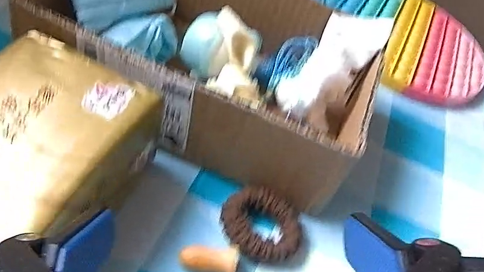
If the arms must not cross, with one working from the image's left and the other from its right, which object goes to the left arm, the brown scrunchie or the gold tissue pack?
the gold tissue pack
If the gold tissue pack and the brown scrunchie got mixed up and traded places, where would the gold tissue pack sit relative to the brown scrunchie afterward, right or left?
right
